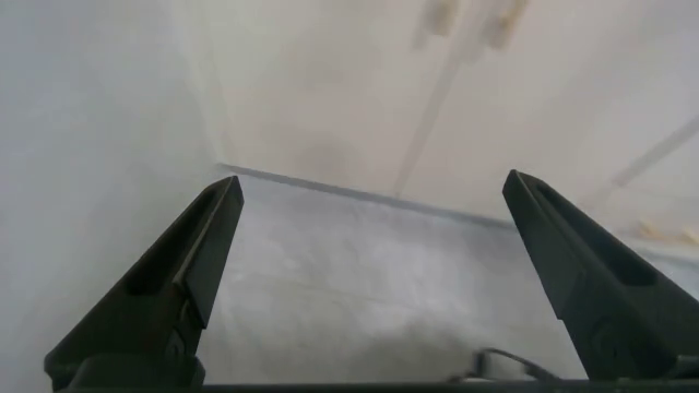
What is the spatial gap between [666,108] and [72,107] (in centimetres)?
81.0

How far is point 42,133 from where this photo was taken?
359 millimetres

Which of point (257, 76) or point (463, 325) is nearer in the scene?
point (257, 76)

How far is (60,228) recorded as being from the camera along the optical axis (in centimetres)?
41.2

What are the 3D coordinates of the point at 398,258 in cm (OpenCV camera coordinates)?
(12.6, 13.6, 91.1)

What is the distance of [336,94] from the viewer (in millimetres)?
621

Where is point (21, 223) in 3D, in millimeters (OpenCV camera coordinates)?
(-340, 18, 361)

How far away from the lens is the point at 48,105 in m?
0.36

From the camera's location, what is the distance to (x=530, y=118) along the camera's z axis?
0.59m

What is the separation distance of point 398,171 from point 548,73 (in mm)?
346

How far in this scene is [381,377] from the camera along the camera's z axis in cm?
76.8

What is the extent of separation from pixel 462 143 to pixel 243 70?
42.1 cm

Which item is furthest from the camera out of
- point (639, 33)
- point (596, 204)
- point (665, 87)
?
point (596, 204)

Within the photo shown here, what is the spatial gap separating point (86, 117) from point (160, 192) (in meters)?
0.22

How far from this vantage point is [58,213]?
40.4 cm

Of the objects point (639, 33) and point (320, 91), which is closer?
point (639, 33)

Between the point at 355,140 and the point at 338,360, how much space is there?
0.47m

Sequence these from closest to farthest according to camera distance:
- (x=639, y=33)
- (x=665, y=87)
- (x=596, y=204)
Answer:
(x=639, y=33) → (x=665, y=87) → (x=596, y=204)

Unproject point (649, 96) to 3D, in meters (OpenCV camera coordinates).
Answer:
(0.450, -0.164, 0.520)

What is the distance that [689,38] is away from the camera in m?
0.44

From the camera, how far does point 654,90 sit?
510 millimetres

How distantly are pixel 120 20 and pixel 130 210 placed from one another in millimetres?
269
